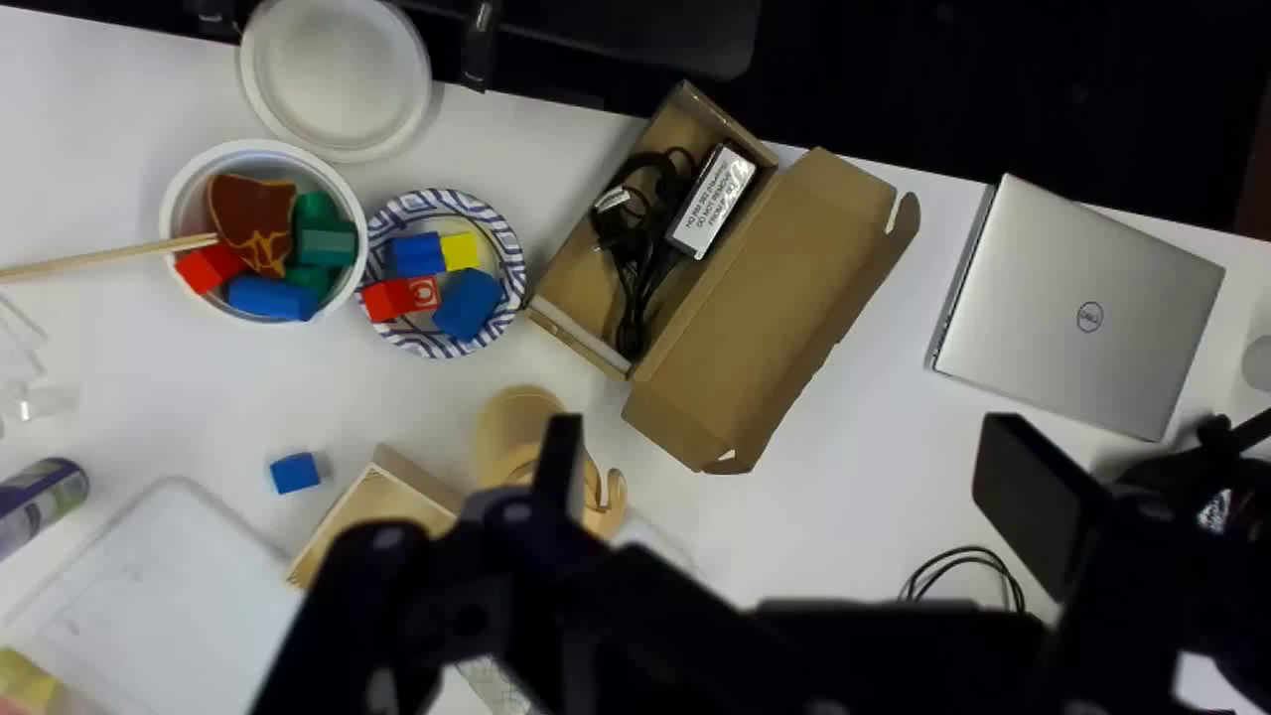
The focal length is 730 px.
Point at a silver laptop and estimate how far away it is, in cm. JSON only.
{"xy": [1083, 297], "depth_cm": 85.1}
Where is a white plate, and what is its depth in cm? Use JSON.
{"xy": [334, 80], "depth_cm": 63.4}
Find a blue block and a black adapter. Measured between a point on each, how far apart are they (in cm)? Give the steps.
Blue block: pixel (295, 472), depth ≈ 67.1 cm
Black adapter: pixel (680, 244), depth ≈ 69.1 cm
Difference in the image plane ≈ 41.5 cm
Depth difference = 69.1 − 67.1 = 2.0 cm
Total distance = √(difference in the image plane² + depth difference²) = √(41.5² + 2.0²) = 41.5 cm
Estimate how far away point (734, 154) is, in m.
0.678
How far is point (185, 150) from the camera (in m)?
0.620
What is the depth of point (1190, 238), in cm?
87.7
